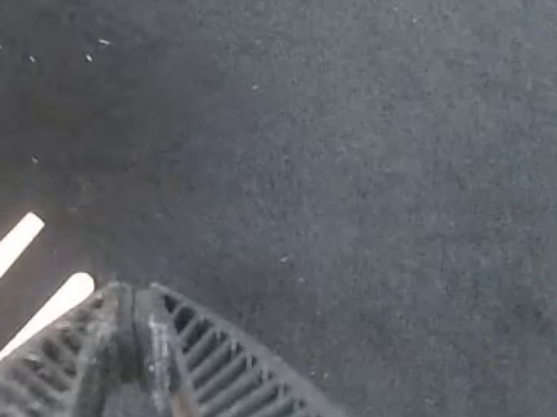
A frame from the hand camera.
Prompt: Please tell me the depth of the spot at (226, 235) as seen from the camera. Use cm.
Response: Approx. 16.5 cm

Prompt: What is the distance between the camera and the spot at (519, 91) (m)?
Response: Approx. 0.199 m

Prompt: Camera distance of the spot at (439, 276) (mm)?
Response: Approx. 177 mm

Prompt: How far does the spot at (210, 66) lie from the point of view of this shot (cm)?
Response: Approx. 17.7 cm

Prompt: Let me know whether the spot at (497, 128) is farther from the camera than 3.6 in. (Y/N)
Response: Y

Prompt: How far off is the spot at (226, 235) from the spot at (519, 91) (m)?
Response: Approx. 0.092 m

